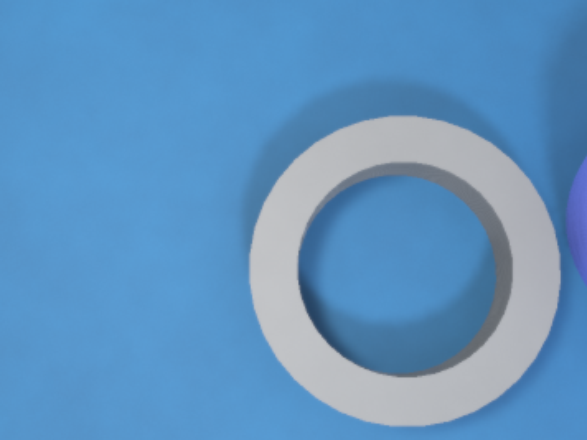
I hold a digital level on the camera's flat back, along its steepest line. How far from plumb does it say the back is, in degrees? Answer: 82°
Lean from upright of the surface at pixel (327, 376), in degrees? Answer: 90°
